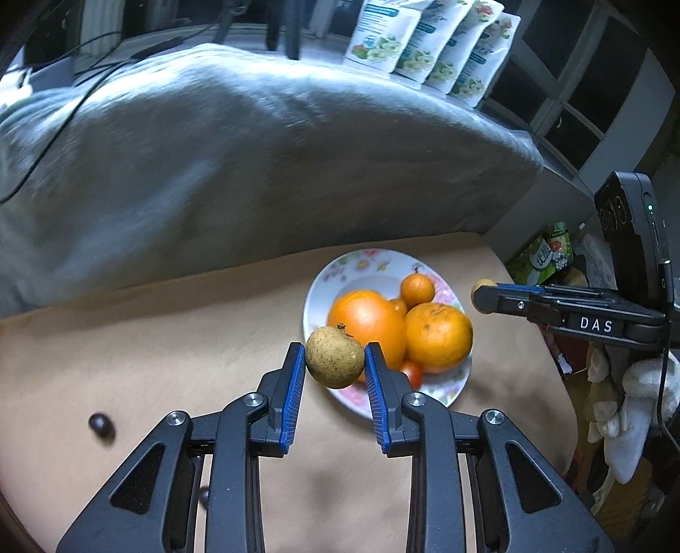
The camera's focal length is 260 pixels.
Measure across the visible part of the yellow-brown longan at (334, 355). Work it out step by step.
Actual span ≈ 2.8 cm
Opposite edges: (334, 327), (334, 389)
Apparent span = 389 - 327 = 62 px
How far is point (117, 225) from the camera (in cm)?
12.3
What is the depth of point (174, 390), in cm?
16.2
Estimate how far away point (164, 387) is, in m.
0.160
